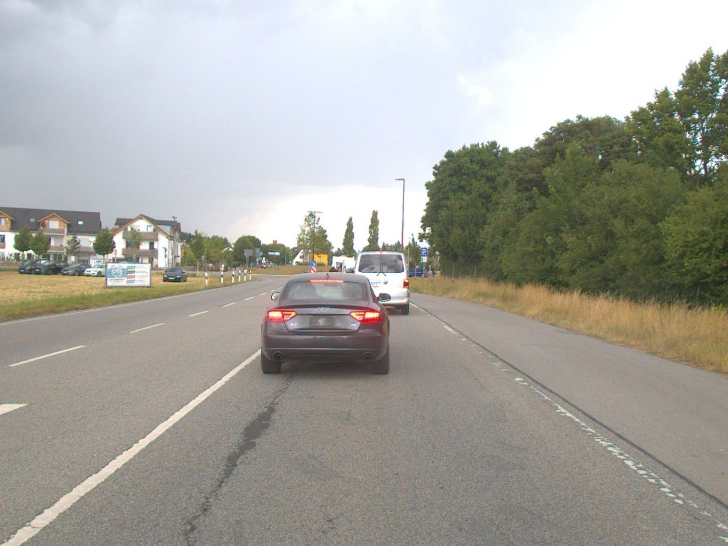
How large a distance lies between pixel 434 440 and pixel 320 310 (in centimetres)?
367

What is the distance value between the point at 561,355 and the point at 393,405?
6408 mm

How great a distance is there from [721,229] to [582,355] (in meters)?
12.0

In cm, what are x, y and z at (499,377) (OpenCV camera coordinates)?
(192, 140, 1093)

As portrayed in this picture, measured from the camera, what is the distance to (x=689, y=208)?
25831 mm

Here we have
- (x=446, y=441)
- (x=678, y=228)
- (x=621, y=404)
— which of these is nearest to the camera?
(x=446, y=441)

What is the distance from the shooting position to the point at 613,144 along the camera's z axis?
189 ft

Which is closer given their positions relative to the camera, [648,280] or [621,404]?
[621,404]

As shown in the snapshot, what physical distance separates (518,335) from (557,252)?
66.5 feet

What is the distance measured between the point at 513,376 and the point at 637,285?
19921mm

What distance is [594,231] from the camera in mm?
35077

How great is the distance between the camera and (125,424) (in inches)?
299

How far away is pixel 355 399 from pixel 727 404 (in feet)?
14.7

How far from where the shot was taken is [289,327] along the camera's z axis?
10.2 m

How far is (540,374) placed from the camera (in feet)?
37.1

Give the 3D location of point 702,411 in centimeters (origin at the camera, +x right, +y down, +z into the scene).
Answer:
(384, 150, 874)

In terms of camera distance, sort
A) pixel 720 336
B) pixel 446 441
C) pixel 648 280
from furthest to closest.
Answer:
pixel 648 280 > pixel 720 336 > pixel 446 441

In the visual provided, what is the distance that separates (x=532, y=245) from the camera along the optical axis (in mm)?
39686

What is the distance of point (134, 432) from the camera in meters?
7.16

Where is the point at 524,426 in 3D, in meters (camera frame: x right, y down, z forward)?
(1.57, 1.43, 7.58)

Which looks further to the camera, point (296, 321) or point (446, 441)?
point (296, 321)

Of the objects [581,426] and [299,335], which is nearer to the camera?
[581,426]

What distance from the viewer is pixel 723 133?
3994cm
